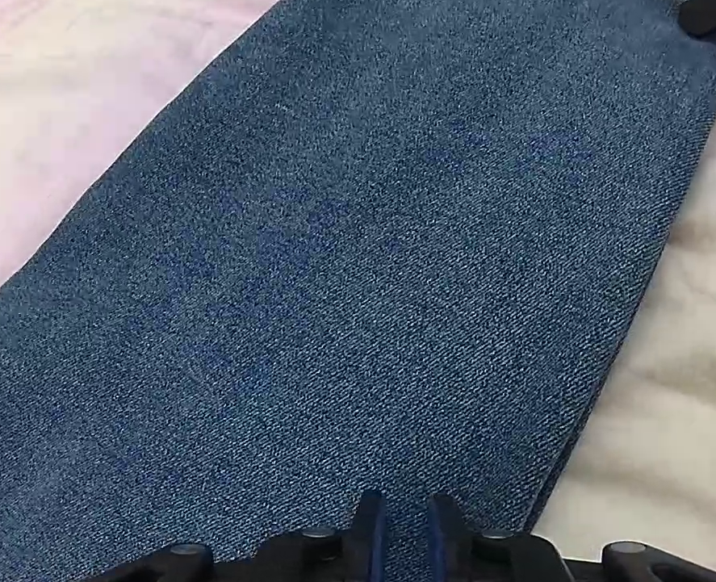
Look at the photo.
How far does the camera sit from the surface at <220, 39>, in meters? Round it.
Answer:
0.28 meters
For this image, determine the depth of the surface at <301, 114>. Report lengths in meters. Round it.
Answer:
0.22 meters
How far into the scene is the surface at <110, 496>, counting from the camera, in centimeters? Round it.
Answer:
17 centimeters
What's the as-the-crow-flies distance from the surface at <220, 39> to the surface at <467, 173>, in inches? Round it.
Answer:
6 inches
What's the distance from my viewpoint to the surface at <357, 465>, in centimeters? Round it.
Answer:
16 centimeters
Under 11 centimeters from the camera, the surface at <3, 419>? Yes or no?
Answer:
No
